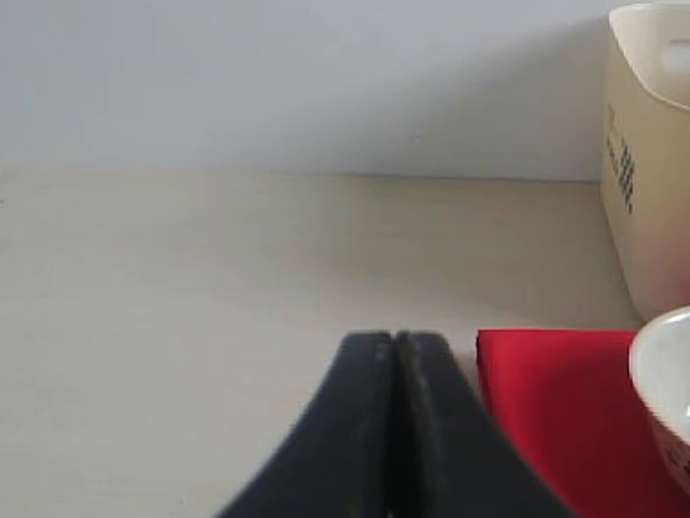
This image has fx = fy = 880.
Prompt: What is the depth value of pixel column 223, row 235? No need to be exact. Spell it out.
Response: sixty-three centimetres

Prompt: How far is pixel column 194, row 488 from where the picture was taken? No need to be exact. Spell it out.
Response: forty-two centimetres

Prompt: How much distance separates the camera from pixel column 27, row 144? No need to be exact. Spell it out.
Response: seventy-three centimetres

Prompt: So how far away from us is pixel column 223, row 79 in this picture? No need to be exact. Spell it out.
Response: sixty-eight centimetres

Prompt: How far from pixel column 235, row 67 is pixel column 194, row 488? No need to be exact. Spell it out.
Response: thirty-six centimetres

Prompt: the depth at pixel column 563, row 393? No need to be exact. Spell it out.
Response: forty-five centimetres

